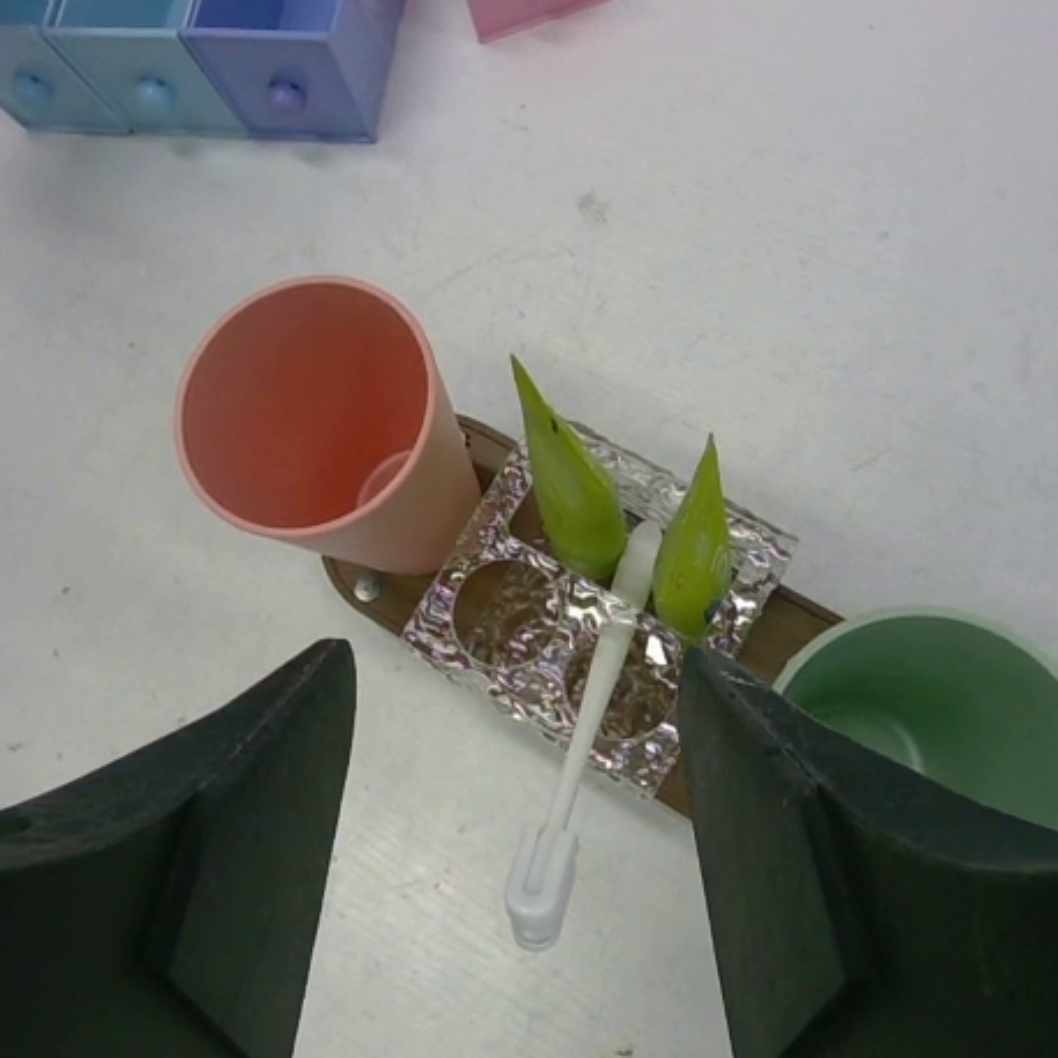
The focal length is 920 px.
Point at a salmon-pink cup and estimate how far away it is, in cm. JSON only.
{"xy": [292, 422], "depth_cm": 34.8}
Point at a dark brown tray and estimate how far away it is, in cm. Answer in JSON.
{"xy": [785, 621], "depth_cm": 36.9}
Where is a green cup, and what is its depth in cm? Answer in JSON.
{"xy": [941, 718], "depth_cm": 31.6}
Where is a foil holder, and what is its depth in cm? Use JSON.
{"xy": [491, 605], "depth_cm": 31.1}
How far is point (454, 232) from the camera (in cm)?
46.6
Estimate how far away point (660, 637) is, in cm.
29.8
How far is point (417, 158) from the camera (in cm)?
47.9
